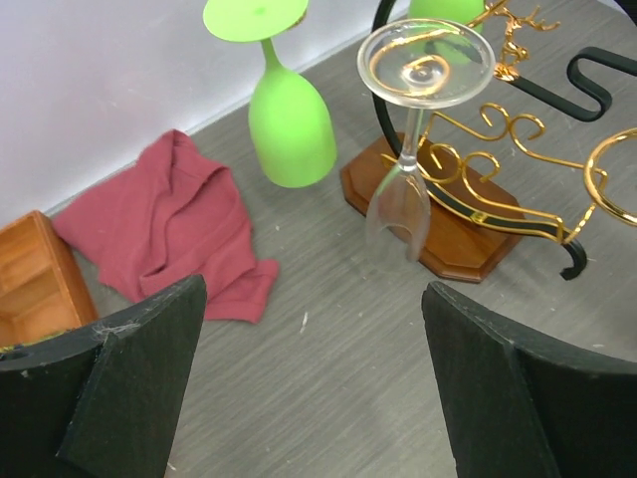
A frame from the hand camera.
If air were blown at the wooden tray at (45,298) from the photo's middle outward, which way would the wooden tray at (45,298) be pushed, left or right?
1: right
2: left
2: left
If the right half of the photo were blacked out, could you still see the red cloth at (169,219)?
1: no
2: yes
2: yes
